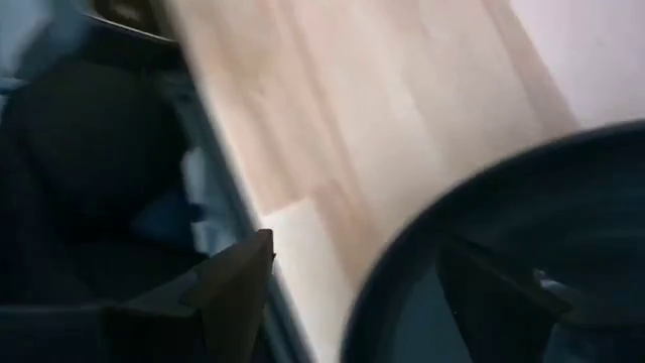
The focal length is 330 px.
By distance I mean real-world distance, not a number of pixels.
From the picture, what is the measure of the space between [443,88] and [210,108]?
0.124m

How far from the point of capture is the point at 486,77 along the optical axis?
120 mm

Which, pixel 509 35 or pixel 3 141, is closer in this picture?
pixel 509 35

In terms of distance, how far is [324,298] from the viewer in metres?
0.157

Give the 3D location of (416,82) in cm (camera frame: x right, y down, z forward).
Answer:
(3.7, -4.1, 13.1)

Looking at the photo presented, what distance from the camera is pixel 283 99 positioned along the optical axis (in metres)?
0.160

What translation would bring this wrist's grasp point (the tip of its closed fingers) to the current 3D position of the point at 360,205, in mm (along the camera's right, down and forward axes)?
(5, -8, 36)

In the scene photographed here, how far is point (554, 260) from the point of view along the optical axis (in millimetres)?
110

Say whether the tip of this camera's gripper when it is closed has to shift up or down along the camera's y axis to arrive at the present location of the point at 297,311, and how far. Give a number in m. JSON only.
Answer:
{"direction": "down", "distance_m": 0.046}

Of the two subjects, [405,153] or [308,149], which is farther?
[308,149]

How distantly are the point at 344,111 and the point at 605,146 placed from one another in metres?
0.093

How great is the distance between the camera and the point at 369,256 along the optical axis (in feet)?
0.475

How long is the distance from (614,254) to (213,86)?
0.189m

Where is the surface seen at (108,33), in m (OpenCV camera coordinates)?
(-0.097, -0.067, 0.145)

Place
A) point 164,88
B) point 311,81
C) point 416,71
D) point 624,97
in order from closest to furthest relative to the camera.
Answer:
point 624,97, point 416,71, point 311,81, point 164,88

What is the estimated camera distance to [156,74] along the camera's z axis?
17.6 cm

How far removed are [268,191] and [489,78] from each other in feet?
0.362

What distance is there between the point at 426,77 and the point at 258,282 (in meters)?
0.100

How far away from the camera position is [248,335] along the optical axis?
8.1cm

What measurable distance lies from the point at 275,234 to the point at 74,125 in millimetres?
239

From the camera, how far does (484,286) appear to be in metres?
0.078

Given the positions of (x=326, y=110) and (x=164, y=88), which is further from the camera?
(x=164, y=88)

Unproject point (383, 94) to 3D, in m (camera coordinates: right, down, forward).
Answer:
(0.025, -0.037, 0.138)

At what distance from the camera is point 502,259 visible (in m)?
0.082

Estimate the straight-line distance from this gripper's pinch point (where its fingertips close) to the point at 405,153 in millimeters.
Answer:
46

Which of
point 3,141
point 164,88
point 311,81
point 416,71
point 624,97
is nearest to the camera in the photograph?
point 624,97

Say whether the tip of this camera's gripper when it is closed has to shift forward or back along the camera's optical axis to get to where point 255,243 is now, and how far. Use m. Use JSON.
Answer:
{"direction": "back", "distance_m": 0.020}
